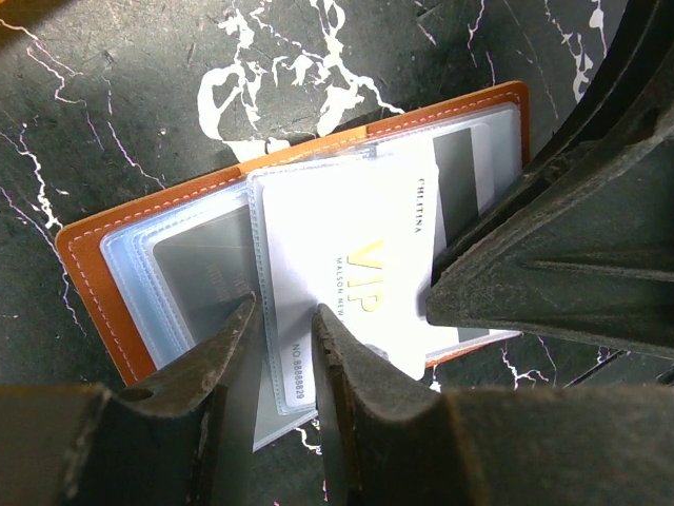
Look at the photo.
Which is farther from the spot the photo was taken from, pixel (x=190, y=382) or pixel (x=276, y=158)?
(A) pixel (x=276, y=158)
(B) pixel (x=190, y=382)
A

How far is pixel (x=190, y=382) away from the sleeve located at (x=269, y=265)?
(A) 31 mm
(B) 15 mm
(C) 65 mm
C

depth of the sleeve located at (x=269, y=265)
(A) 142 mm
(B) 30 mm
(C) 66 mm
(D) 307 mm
A

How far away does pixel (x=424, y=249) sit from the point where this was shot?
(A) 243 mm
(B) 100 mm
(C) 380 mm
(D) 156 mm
D

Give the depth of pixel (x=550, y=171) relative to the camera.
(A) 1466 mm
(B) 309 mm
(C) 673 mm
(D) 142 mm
D

